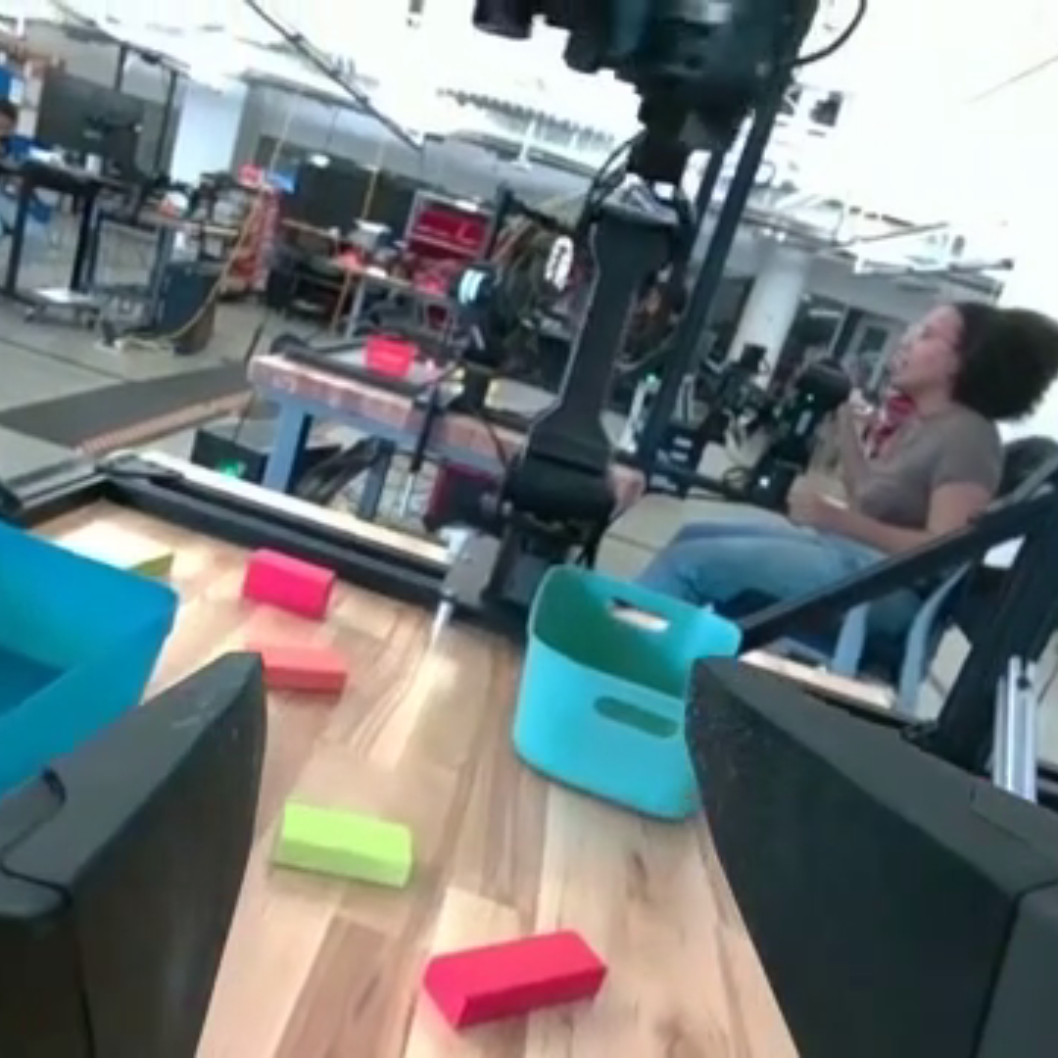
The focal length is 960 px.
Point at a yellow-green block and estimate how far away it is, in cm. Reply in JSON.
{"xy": [333, 841], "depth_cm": 42.9}
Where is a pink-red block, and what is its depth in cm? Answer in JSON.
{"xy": [492, 983], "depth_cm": 37.2}
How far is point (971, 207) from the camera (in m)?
4.133
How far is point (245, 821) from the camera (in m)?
0.097
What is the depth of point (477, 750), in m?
0.577
